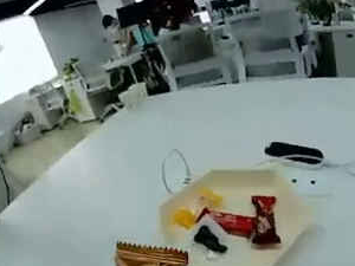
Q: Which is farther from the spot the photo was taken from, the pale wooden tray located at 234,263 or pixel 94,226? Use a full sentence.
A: Comparing how far the pale wooden tray located at 234,263 and pixel 94,226 are from the camera, the farther is pixel 94,226.
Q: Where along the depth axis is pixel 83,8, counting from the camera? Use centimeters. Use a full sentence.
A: Pixel 83,8 lies at roughly 574.8 centimeters from the camera.
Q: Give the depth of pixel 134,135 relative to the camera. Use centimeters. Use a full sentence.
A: The camera is separated from pixel 134,135 by 74.4 centimeters.
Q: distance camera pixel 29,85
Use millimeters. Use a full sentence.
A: Pixel 29,85 appears at a camera distance of 4603 millimeters.
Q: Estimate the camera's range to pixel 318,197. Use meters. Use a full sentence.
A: The camera sees pixel 318,197 at a depth of 0.332 meters.
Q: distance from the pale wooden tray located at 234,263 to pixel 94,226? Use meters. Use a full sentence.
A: The distance of the pale wooden tray located at 234,263 from pixel 94,226 is about 0.264 meters.
